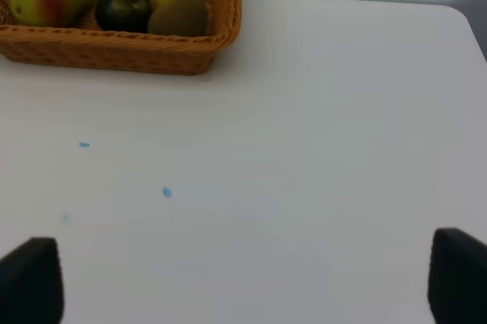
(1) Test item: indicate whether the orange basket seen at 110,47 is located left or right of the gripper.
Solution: Left for the orange basket seen at 110,47.
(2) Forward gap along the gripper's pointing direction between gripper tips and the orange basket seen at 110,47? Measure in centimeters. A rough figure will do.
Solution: About 41 centimetres along the axis.
